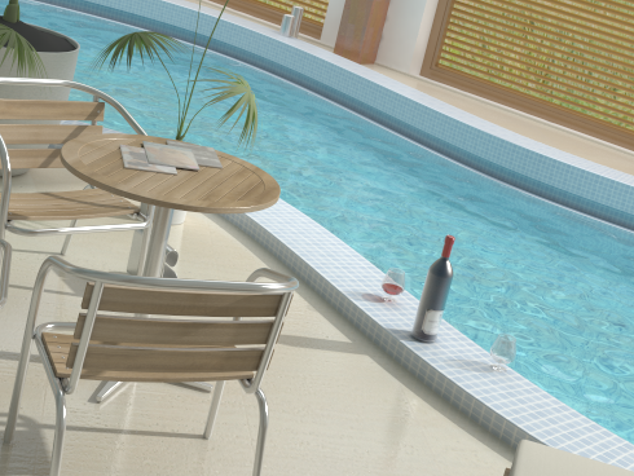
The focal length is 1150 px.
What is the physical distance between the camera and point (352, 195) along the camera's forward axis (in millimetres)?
7475

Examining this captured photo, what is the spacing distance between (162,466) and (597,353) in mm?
2973

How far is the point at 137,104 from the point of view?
8.46 metres

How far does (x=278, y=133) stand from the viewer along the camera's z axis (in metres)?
8.59

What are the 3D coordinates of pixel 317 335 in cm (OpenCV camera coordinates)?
(1, 38, 459)

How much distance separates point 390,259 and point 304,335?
6.44 ft

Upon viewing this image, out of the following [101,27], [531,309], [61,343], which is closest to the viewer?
[61,343]

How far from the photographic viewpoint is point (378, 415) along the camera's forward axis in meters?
4.05

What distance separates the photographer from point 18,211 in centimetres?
413

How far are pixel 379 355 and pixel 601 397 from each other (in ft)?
4.33

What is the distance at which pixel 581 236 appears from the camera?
25.6ft

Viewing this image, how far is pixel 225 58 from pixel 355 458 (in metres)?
7.54

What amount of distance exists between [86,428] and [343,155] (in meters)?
5.05

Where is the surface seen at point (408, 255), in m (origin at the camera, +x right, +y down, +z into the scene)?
(0.52, 0.10, 6.59)

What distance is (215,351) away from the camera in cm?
311

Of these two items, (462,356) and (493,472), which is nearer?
(493,472)

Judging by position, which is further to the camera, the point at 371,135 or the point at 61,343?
the point at 371,135

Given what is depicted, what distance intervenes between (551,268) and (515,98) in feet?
12.3

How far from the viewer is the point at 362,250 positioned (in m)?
6.50

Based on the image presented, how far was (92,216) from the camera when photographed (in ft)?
14.0

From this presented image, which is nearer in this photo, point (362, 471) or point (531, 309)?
point (362, 471)

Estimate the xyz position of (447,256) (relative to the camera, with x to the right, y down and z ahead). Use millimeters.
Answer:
(507, 74, 4459)

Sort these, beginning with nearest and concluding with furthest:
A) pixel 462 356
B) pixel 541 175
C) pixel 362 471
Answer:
1. pixel 362 471
2. pixel 462 356
3. pixel 541 175
